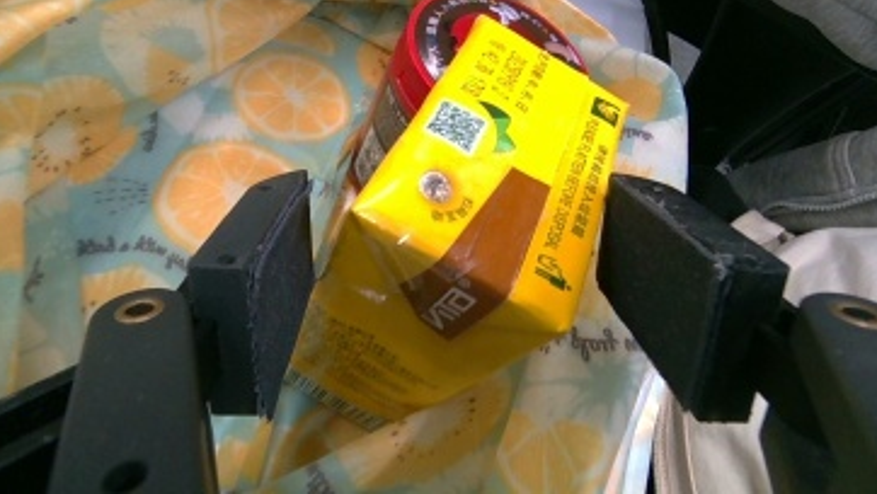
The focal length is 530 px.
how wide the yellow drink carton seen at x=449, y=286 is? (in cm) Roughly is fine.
4 cm
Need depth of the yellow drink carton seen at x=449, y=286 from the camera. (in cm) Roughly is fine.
9 cm
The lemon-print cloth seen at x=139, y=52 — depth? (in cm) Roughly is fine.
17 cm
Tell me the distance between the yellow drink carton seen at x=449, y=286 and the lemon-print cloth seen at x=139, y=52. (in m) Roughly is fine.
0.14 m
